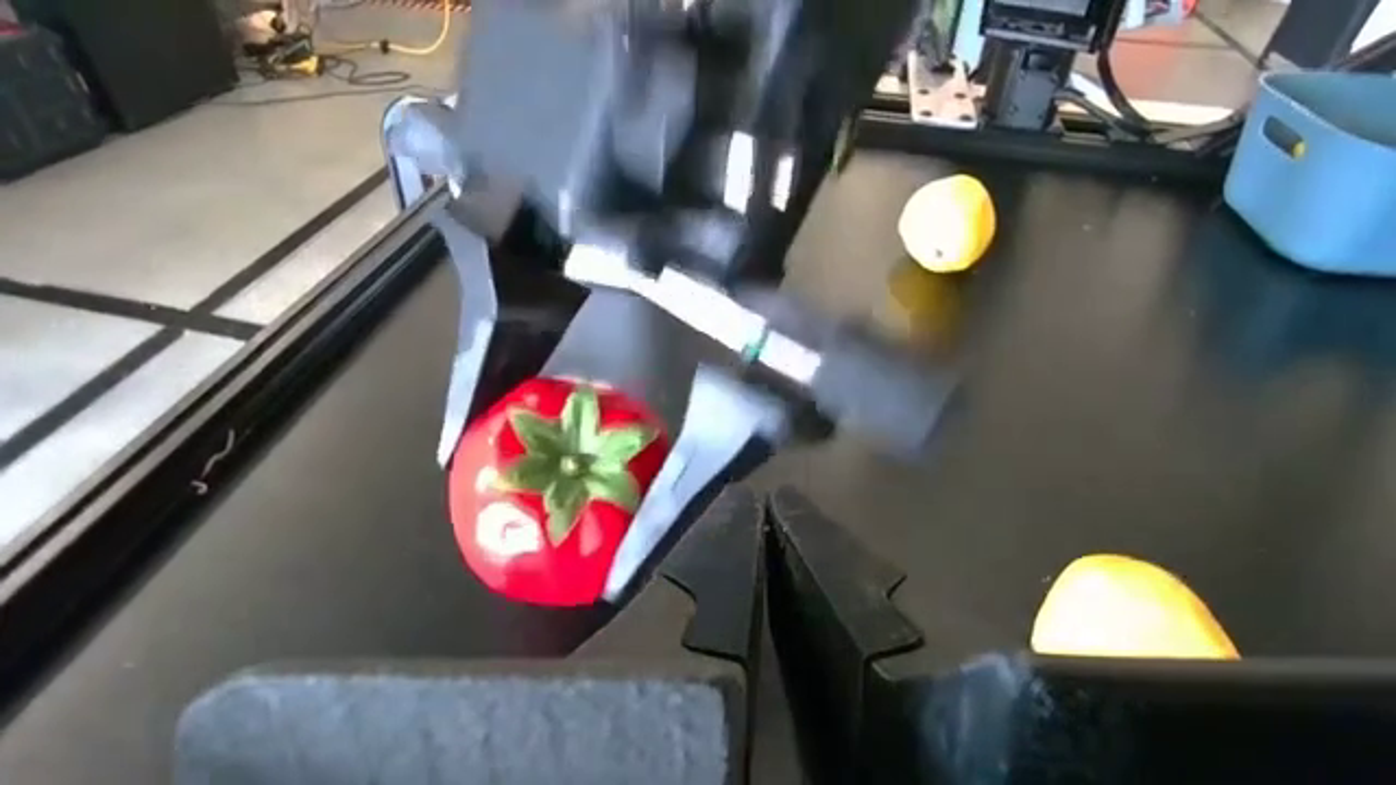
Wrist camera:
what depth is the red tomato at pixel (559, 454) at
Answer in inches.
The camera is 8.2 in from the red tomato at pixel (559, 454).

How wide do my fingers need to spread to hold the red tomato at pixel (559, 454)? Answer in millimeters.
Just about 57 mm.

